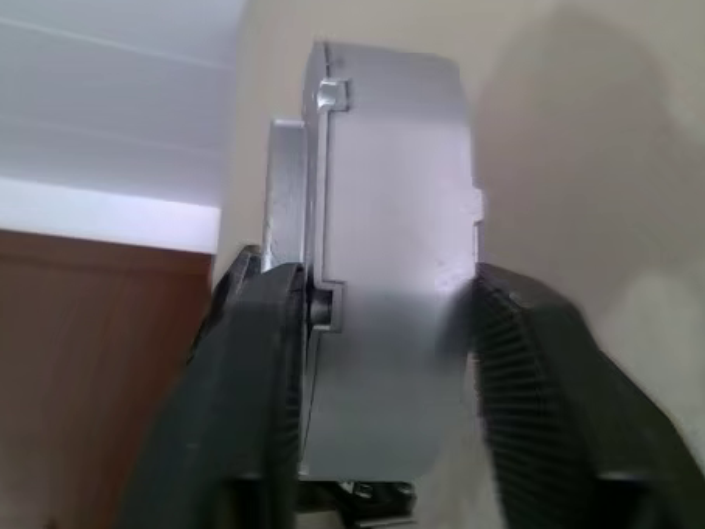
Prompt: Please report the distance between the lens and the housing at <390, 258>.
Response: The depth is 9.4 centimetres.

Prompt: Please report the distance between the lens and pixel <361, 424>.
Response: The depth is 10.2 centimetres.

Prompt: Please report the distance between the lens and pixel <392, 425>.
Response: The depth is 10.3 centimetres.

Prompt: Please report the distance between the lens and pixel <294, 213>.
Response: The depth is 11.5 centimetres.

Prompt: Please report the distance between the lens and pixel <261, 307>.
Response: The depth is 7.7 centimetres.

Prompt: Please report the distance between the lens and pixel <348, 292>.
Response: The depth is 9.3 centimetres.

